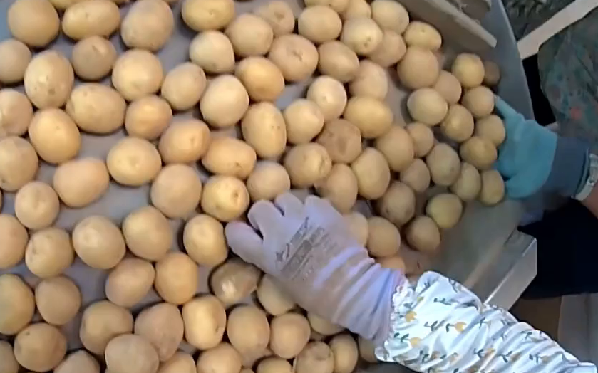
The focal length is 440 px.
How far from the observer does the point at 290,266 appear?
0.35m

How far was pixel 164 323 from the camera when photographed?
0.36 m

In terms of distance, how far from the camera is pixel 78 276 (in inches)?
14.41

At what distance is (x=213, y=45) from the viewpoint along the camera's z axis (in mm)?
399

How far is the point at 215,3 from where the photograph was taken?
0.40m

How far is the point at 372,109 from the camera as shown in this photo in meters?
0.46

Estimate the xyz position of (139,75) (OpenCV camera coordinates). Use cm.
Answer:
(-13.9, -10.3, 37.0)

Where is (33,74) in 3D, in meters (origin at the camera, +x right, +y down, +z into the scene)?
(-0.225, -0.107, 0.326)

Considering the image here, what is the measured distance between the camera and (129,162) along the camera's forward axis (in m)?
0.35

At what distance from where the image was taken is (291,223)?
14.05 inches

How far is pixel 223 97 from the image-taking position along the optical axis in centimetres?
39.4

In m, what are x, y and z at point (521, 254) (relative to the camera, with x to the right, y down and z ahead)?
(0.258, 0.068, 0.459)
